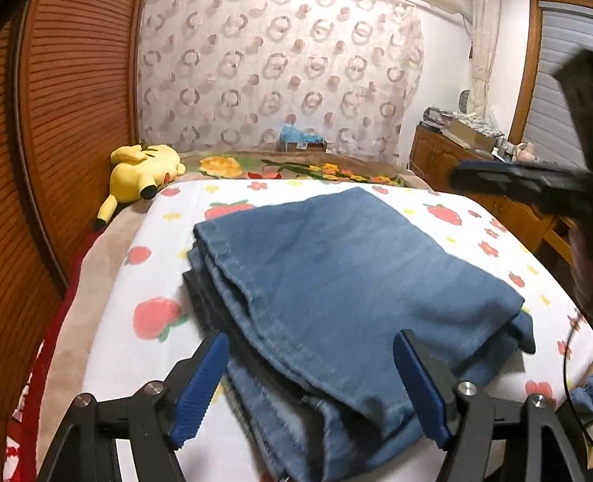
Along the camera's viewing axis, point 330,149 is 87.7in out.
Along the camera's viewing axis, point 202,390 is 3.1in out.
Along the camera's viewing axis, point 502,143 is 61.0in out.
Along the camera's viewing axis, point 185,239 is 12.6in out.
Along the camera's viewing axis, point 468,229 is 17.3in out.
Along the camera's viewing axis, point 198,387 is 3.0in out.
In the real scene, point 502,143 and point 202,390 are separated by 91.7in, point to point.
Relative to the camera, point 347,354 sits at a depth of 7.0in.
